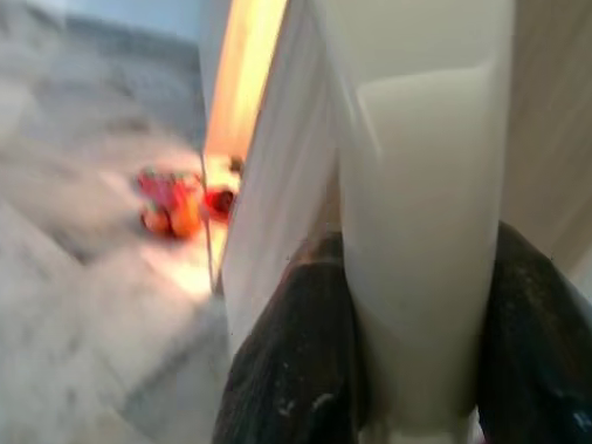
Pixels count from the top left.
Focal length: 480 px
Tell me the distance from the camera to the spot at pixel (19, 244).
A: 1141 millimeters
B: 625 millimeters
A
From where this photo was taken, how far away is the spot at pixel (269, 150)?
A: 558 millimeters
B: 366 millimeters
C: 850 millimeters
C
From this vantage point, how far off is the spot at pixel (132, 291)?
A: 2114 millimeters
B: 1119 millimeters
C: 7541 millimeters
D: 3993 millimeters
B
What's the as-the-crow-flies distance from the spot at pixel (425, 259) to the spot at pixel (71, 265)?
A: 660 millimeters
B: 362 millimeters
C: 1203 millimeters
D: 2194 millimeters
C
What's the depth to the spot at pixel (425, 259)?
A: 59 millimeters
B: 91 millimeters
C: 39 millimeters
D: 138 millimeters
A
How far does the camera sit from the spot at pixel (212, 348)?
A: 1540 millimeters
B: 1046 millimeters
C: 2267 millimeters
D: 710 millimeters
B
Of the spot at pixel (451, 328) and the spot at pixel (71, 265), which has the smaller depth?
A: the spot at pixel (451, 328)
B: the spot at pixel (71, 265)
A
